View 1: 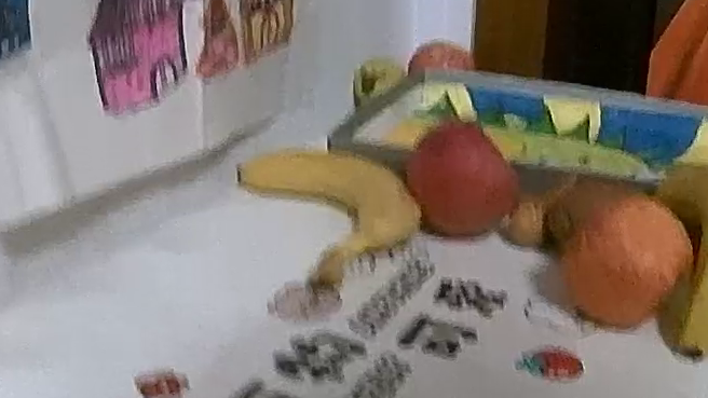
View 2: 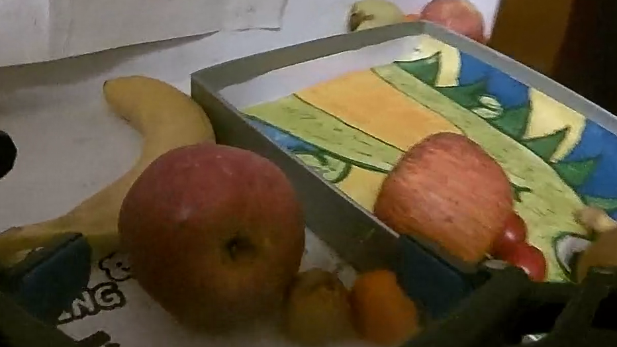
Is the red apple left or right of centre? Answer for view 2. left
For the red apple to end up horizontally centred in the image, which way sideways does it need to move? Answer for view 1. left
